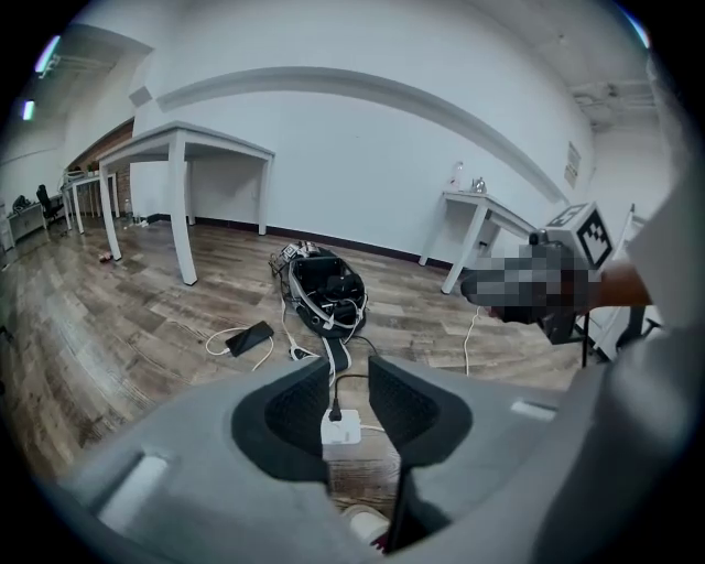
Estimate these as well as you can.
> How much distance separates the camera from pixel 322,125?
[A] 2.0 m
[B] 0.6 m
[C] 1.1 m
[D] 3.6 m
[C]
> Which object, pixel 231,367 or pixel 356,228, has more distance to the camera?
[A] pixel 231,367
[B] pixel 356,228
[B]
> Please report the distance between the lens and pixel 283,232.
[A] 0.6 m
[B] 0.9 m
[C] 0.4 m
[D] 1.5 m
[D]
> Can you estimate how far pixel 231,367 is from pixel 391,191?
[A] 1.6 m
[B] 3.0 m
[A]
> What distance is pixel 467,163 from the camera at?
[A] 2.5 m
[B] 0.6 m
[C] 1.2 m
[C]
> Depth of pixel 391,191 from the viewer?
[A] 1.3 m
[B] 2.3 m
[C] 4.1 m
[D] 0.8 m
[A]
